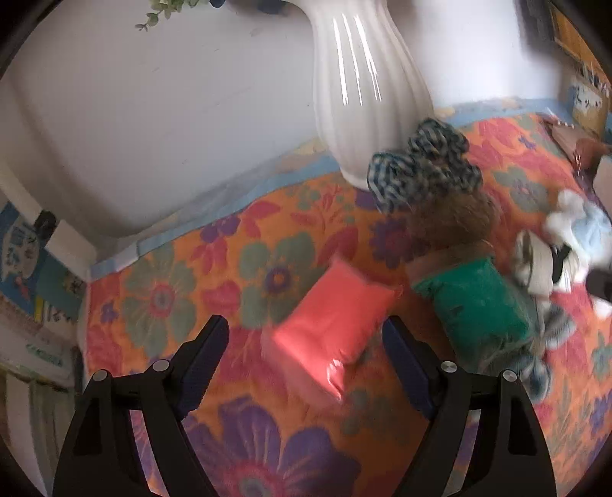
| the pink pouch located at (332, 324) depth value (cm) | 11.5 |
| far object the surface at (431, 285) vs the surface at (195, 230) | surface at (195, 230) |
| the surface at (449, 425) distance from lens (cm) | 4.2 |
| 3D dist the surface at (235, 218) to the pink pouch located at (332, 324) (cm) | 14.4 |
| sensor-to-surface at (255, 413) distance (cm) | 11.7 |
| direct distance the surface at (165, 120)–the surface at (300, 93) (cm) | 15.3 |
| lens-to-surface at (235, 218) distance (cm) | 21.3 |
